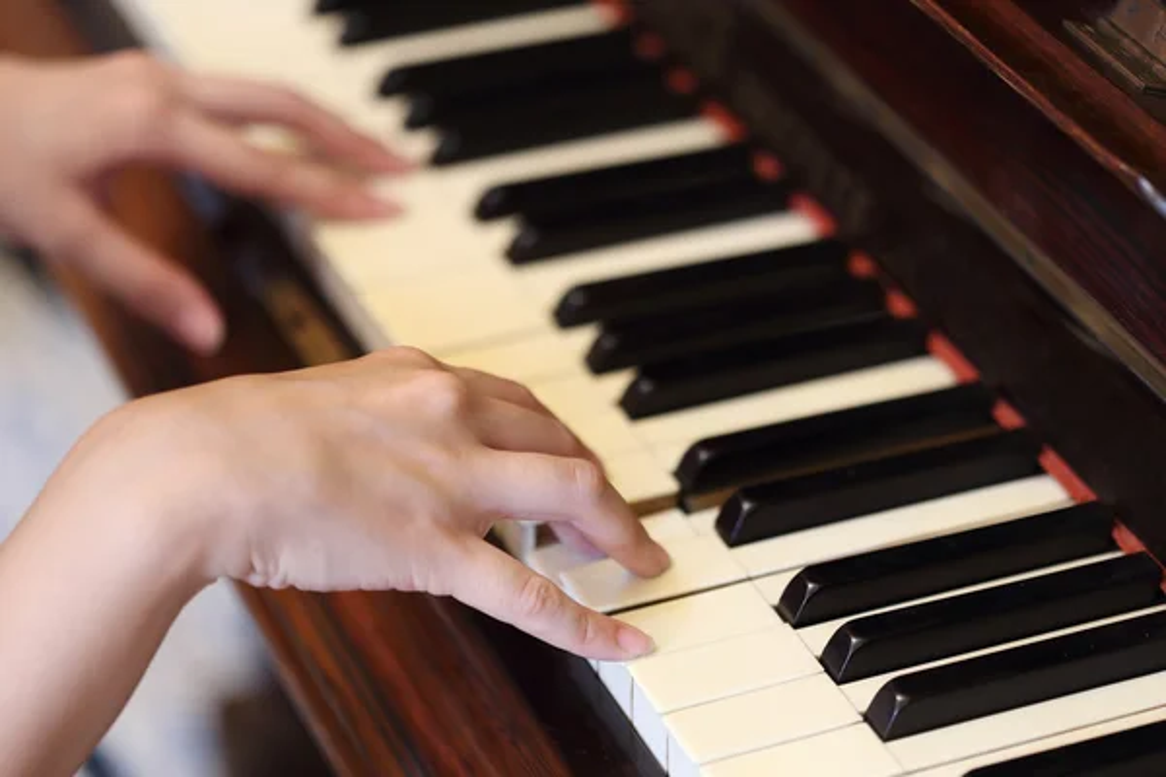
Question: From the camera's point of view, is the piano key at (488, 243) or the black key at (945, 564) farther away?
Answer: piano key

Question: What's the distance to the white key at (500, 290) from the camera position, in inches?
Answer: 31.2

Question: Tell me how far into the scene the spot at (826, 616) sits, measured from the camera. In inches, please.
Answer: 26.3

Question: depth of the spot at (688, 47)
In inches, please.
Answer: 34.6

